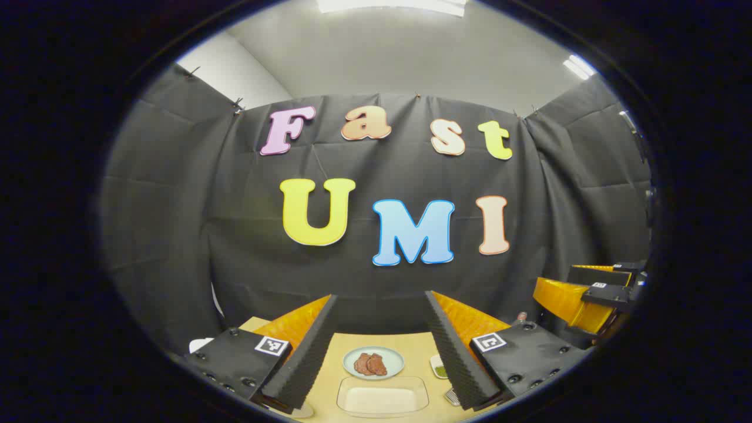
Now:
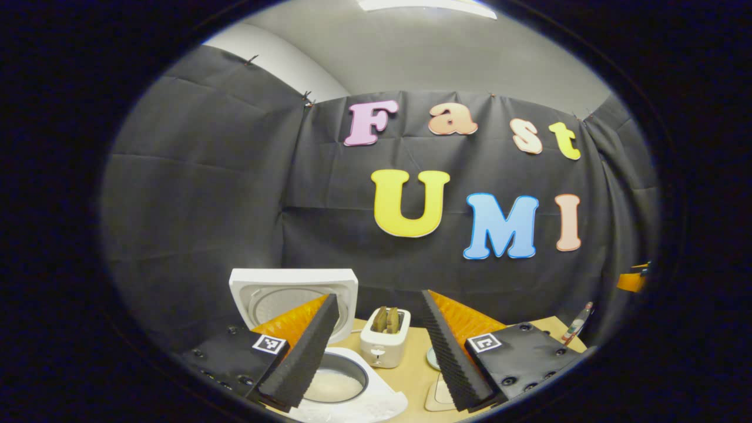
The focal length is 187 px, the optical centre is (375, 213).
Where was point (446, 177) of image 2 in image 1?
[352, 184]
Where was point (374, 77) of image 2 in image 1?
[314, 80]
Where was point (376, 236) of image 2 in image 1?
[292, 244]
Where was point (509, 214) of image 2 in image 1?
[420, 220]
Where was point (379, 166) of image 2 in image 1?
[288, 175]
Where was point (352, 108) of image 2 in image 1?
[273, 116]
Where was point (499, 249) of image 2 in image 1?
[410, 255]
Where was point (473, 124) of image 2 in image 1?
[387, 128]
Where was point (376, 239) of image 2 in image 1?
[292, 248]
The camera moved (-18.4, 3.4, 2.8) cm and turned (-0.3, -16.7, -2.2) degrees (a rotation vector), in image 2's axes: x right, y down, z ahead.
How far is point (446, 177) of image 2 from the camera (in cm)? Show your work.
In image 1: (352, 184)
Lens distortion: too large to triangulate
Depth by eye ≈ 82.3 cm
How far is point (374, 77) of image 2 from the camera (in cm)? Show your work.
In image 1: (314, 80)
Lens distortion: too large to triangulate
Depth by eye ≈ 199.8 cm
